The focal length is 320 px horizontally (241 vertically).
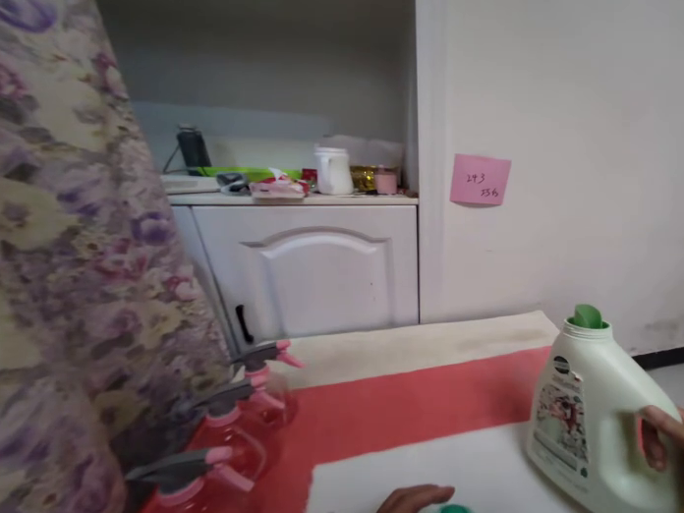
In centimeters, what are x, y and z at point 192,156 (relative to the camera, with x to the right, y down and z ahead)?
(-32.5, -31.9, 97.0)

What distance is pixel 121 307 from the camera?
2.051 ft

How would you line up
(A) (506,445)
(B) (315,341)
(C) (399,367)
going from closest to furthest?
(A) (506,445)
(C) (399,367)
(B) (315,341)

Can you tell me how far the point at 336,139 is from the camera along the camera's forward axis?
90.0 centimetres

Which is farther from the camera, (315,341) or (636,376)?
(315,341)

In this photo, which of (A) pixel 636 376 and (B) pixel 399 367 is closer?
(A) pixel 636 376

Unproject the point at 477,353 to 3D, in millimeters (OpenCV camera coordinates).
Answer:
(288, 293, 667)

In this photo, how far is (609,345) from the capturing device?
0.29 m

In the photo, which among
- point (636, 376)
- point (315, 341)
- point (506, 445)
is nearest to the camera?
point (636, 376)

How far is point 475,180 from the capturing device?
0.67m

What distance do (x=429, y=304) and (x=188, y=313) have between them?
1.574 ft

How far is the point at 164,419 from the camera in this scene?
753 millimetres

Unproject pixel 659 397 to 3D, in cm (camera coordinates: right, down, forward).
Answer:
(31.9, 20.3, 24.3)

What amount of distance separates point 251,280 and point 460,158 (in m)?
0.57

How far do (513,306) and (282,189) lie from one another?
0.70 meters

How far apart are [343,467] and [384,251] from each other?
50.1 centimetres

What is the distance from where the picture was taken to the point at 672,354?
1.02 m

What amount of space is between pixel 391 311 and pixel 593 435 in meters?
0.59

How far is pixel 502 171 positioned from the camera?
2.150 feet

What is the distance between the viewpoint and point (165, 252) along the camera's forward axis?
659 mm

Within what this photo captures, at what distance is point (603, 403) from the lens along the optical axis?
275 mm

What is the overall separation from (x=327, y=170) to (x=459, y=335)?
579 millimetres
